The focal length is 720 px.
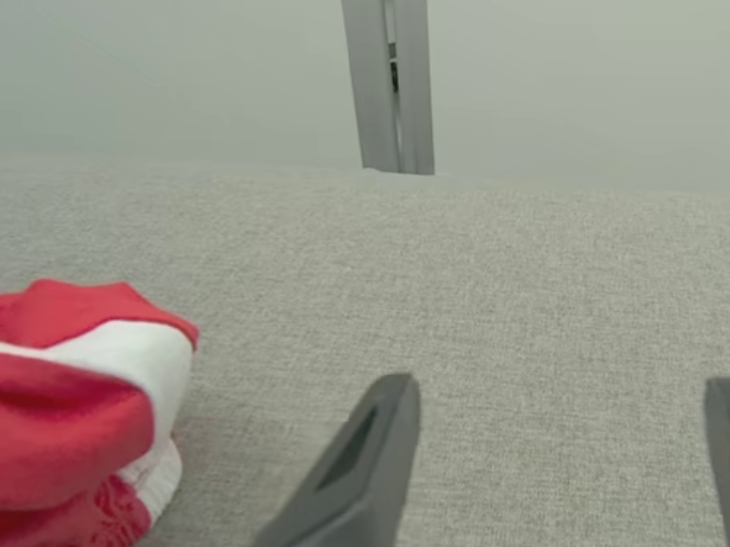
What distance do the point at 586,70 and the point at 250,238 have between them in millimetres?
433

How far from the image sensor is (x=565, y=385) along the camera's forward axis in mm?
250

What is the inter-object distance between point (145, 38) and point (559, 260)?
0.571 m

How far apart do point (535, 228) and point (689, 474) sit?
0.584 feet

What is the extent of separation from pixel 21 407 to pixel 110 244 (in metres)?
0.220

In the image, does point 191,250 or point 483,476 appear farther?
point 191,250

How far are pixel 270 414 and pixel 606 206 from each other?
0.229 m

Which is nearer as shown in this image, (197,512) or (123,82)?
(197,512)

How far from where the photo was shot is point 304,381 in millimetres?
268

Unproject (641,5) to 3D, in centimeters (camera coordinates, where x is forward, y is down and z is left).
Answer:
(62.5, -24.1, -24.4)

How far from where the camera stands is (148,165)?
1.571ft

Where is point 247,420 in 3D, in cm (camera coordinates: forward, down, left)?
(25.3, 5.0, 3.8)

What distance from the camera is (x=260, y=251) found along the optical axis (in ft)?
1.160

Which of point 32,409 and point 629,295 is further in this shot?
point 629,295

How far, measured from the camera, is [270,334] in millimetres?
294

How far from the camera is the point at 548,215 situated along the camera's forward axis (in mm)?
377

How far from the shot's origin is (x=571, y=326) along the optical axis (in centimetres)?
28.1

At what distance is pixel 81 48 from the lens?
2.595 feet

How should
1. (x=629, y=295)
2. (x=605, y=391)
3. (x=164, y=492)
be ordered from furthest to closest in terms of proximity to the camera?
(x=629, y=295), (x=605, y=391), (x=164, y=492)

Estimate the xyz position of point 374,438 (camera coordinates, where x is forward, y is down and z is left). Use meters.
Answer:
(0.091, 0.021, -0.001)

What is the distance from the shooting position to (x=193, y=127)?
2.632ft

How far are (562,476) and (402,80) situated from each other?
565 millimetres

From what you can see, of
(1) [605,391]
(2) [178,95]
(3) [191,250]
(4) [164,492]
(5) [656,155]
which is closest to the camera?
(4) [164,492]
